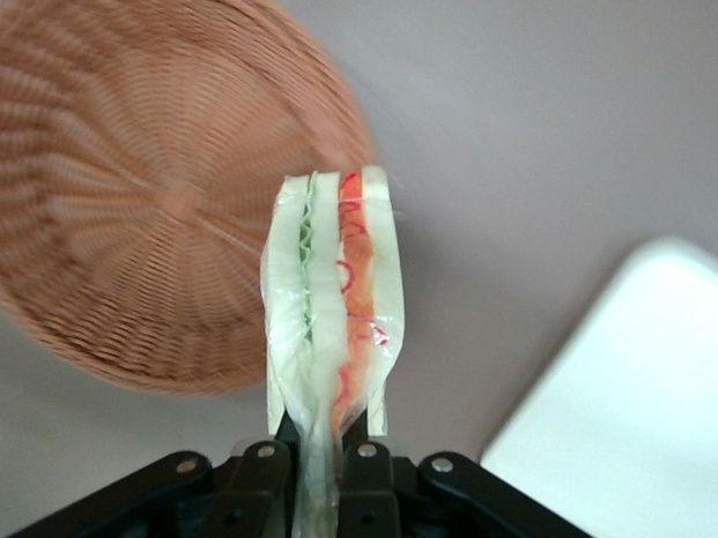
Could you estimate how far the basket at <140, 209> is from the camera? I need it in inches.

13.6

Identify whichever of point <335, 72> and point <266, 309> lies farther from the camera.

point <335, 72>

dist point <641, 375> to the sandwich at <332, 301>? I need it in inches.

13.7

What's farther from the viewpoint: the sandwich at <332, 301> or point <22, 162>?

point <22, 162>

